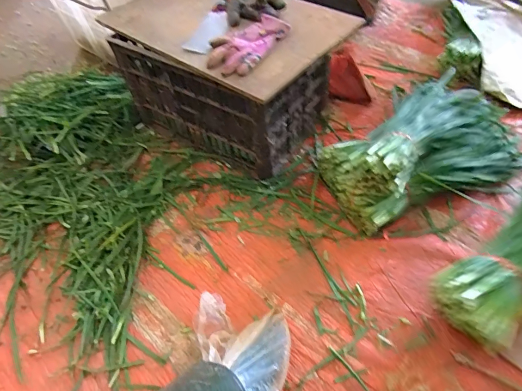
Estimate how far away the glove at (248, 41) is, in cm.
75.8
